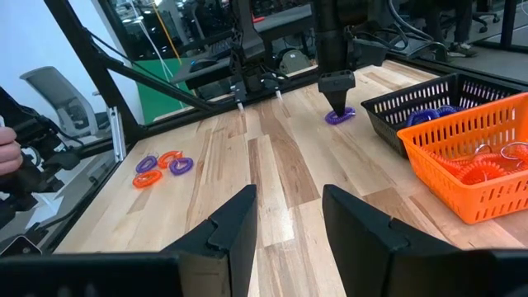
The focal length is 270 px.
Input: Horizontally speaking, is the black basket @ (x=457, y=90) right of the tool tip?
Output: Yep.
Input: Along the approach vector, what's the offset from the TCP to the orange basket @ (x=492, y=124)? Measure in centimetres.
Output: 20.0
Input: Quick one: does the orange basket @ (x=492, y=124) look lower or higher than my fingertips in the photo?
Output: Higher.
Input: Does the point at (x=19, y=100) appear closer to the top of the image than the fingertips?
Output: Yep.
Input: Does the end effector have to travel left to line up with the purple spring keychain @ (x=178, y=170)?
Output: Yep.
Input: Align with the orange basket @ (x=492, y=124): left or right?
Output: right
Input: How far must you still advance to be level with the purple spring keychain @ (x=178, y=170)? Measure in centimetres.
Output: 36.0
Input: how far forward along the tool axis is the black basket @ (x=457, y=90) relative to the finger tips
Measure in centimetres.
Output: 30.7
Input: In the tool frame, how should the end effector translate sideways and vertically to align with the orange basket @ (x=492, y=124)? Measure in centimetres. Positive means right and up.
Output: (24.5, -2.4)
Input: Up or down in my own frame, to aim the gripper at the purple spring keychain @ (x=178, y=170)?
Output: down
